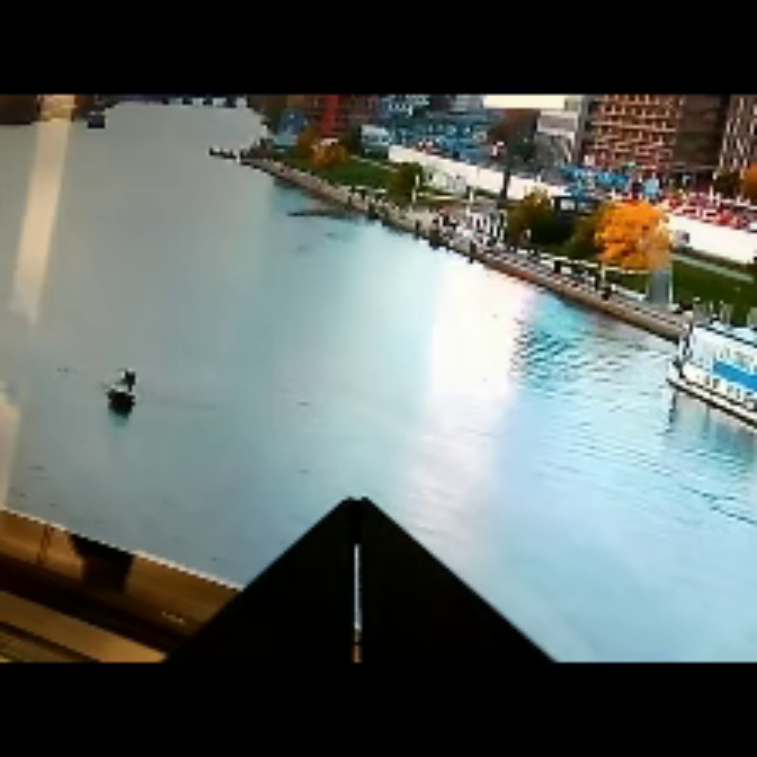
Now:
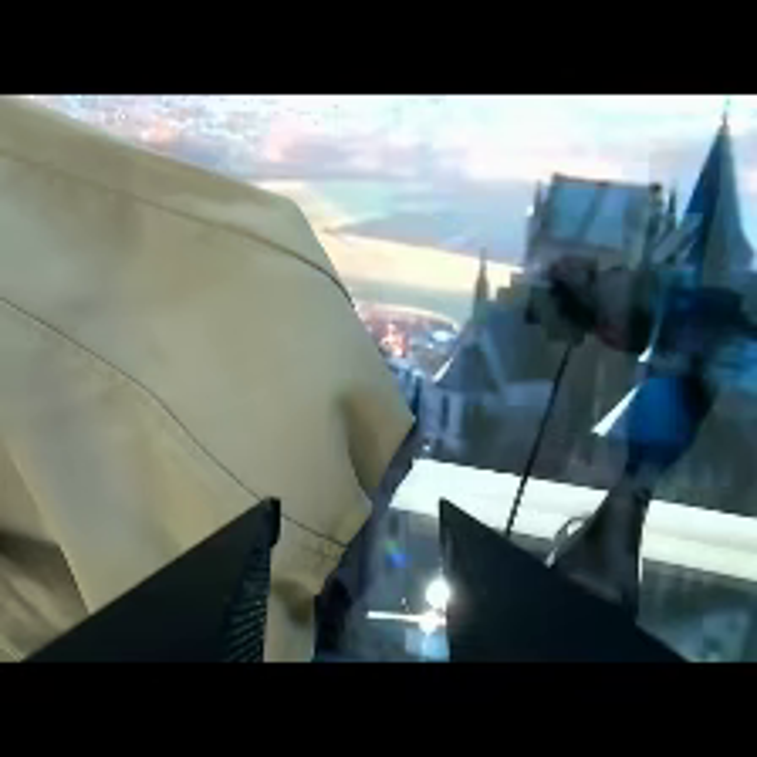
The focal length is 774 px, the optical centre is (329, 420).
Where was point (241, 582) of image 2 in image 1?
on the gripper
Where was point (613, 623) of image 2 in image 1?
on the gripper
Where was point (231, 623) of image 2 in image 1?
on the gripper
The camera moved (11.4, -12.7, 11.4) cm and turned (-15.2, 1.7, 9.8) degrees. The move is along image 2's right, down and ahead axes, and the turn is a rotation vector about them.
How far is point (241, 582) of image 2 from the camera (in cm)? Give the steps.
Same point in image 1: it moves with the camera, so can't triangulate
Depth by eye ≈ 13.0 cm
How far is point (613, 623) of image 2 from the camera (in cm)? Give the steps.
Same point in image 1: it moves with the camera, so can't triangulate
Depth by eye ≈ 11.0 cm
